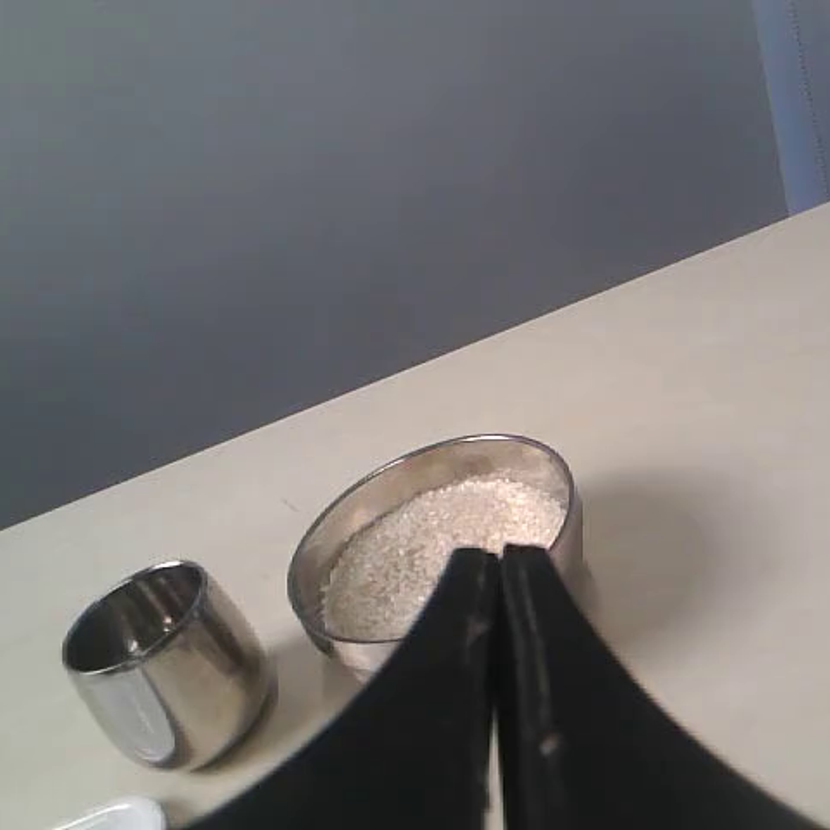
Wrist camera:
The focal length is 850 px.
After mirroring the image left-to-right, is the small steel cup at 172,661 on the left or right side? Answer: Right
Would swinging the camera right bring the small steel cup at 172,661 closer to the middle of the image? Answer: No
